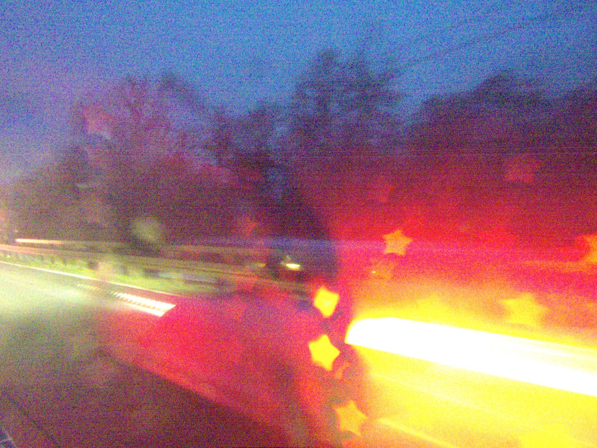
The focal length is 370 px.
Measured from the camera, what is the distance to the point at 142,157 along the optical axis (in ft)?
197

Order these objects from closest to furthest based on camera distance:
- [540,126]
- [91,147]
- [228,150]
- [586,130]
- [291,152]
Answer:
[540,126] → [586,130] → [291,152] → [228,150] → [91,147]

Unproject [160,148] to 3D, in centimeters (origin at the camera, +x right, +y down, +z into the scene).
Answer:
(-2578, -1374, 6742)

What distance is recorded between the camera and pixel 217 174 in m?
51.5

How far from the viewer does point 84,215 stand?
208 ft

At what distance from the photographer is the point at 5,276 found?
12.0 metres

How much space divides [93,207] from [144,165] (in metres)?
24.0

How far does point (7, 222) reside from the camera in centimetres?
3441

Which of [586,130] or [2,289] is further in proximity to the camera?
[586,130]

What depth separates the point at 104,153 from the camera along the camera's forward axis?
5611 centimetres

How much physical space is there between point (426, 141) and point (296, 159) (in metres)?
27.9

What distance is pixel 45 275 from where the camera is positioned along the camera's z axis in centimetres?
1220

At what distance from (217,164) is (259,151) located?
247 inches

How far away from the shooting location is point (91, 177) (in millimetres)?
57355

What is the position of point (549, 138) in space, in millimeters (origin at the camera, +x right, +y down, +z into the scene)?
(10814, -3603, 17051)

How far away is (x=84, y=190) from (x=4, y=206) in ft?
97.2

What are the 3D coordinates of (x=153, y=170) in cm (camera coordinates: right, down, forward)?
(-2558, -920, 6353)

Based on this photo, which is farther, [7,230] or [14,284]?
[7,230]

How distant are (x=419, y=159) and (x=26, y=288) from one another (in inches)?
849

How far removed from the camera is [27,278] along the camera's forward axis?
1139 centimetres

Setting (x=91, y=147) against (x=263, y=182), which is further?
(x=91, y=147)

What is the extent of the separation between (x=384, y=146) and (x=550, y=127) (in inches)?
331

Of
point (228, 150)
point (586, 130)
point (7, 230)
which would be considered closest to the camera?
point (586, 130)
